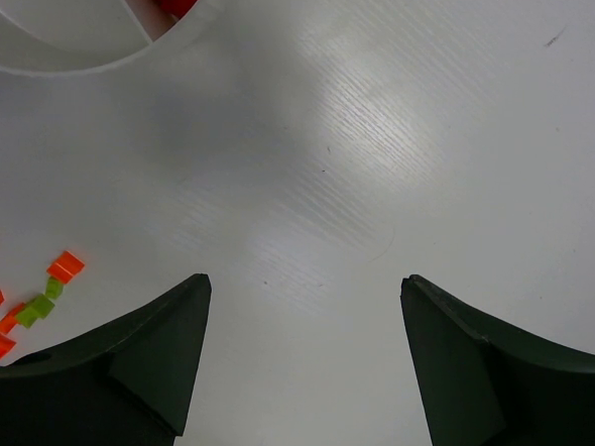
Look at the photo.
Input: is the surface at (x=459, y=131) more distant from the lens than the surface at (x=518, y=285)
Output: no
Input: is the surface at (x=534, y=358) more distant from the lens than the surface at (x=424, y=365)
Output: no
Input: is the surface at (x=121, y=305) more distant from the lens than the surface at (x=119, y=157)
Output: yes
